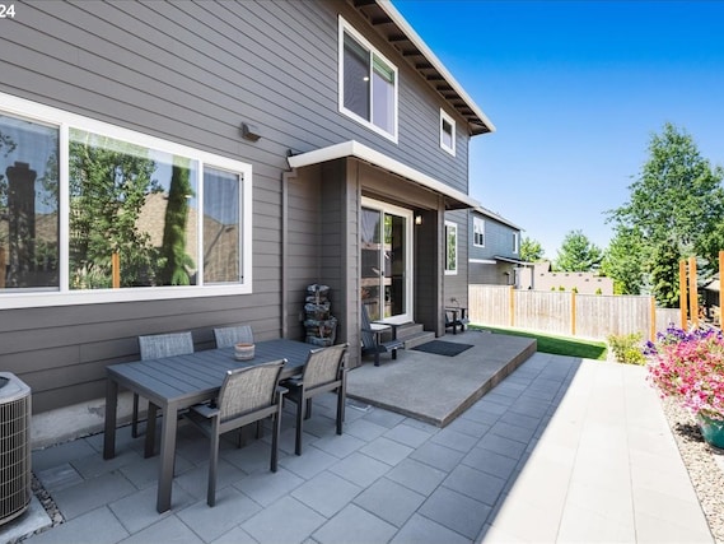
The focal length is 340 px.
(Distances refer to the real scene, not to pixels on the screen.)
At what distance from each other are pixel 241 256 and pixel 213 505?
2794mm

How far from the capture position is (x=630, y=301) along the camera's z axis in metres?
10.0

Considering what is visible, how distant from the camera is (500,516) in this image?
7.16 ft

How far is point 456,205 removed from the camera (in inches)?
315

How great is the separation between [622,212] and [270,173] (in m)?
24.9

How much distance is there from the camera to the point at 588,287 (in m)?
22.3

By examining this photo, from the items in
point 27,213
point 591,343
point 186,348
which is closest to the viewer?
point 27,213

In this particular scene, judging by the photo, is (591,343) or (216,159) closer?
(216,159)

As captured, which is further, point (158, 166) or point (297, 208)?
point (297, 208)

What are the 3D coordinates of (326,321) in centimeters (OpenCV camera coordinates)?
(-50, 71, 486)

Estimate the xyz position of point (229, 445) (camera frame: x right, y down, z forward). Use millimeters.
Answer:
(-1172, 1536, 3034)

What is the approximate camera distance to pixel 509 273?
71.3ft

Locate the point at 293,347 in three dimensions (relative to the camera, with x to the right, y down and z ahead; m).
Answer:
(-0.76, 0.83, 3.77)

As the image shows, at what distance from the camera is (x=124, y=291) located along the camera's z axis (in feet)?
10.8

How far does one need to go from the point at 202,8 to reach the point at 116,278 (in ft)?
10.6

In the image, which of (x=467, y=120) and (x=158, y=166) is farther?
(x=467, y=120)

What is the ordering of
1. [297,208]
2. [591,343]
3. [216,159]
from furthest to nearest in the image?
1. [591,343]
2. [297,208]
3. [216,159]

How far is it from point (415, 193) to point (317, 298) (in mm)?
2949

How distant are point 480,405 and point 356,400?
1485mm

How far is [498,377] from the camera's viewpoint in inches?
195

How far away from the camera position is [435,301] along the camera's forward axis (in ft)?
24.1

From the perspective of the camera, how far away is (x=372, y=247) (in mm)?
6448

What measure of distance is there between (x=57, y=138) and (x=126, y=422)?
2675mm
